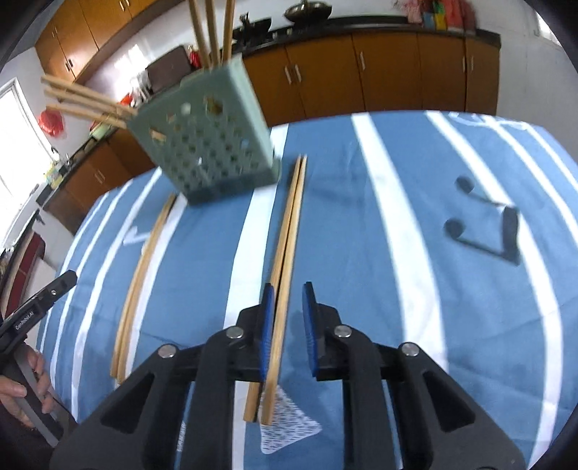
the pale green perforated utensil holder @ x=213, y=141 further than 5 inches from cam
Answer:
yes
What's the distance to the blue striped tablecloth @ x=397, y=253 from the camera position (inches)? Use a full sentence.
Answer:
The camera is separated from the blue striped tablecloth @ x=397, y=253 by 6.1 inches.
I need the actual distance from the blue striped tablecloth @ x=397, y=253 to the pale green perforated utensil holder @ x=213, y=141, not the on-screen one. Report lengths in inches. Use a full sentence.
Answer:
The real-world distance between the blue striped tablecloth @ x=397, y=253 and the pale green perforated utensil holder @ x=213, y=141 is approximately 7.8 inches.
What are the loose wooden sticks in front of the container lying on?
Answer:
The blue and white striped tablecloth
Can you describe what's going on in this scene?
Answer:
A dark gripper reaches over a table with a striped cloth, where some slim wooden sticks lie beside a container with more sticks poking out. Behind it is a kitchen with wooden cabinets and a dark countertop. A second dark gripper and part of a hand show at the left edge.
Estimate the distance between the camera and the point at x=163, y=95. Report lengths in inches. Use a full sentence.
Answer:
The point at x=163, y=95 lies at roughly 5.9 inches from the camera.
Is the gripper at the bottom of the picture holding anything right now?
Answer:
No, its dark jaws look open and empty above the table.
